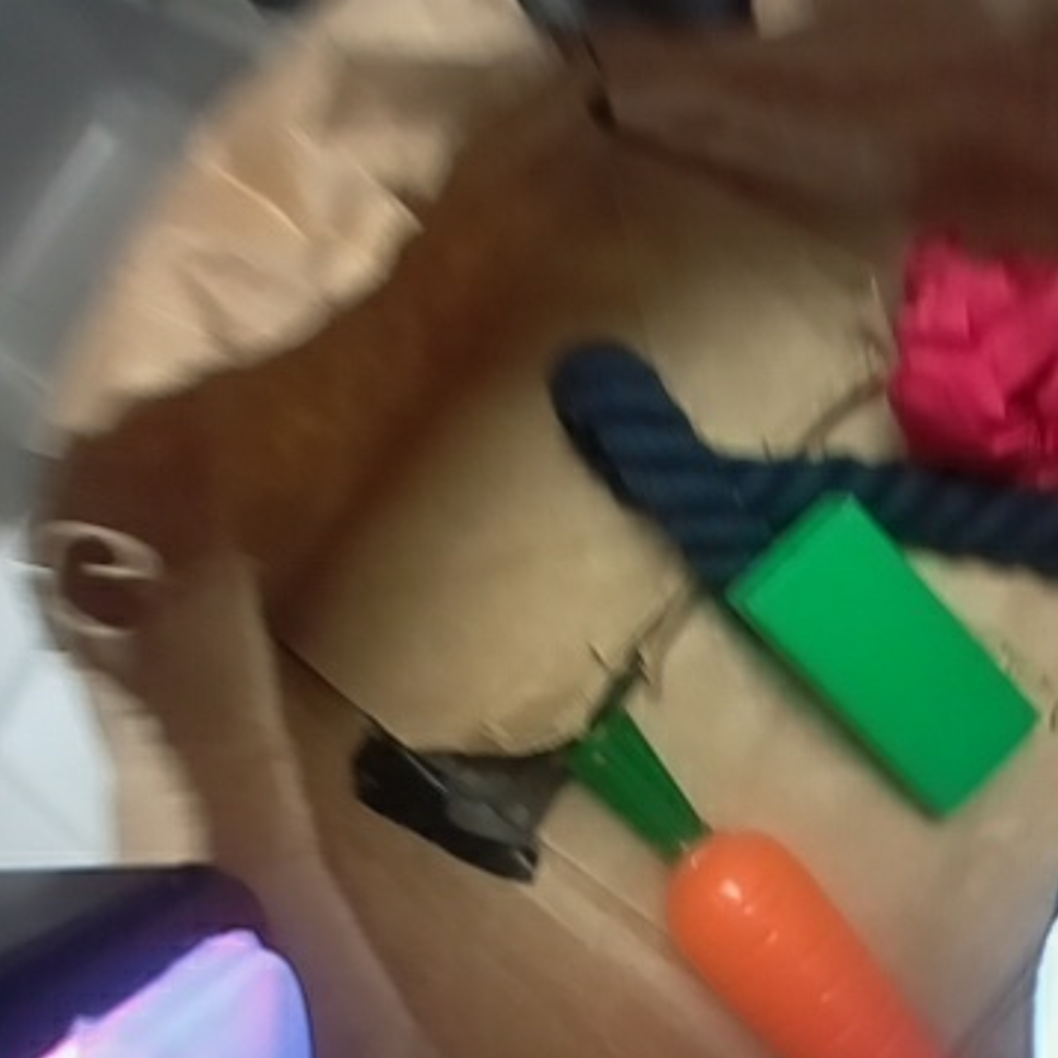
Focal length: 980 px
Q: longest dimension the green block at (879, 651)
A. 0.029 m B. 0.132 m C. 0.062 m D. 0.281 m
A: C
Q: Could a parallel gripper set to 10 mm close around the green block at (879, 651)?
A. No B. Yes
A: A
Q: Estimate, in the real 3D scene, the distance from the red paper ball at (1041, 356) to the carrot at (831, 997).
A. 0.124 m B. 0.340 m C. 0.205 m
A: A
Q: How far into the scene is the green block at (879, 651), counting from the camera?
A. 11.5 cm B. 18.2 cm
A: B
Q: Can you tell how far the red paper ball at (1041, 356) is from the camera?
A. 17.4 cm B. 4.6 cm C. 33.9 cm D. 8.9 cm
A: A
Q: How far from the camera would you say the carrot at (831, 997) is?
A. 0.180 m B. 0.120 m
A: A
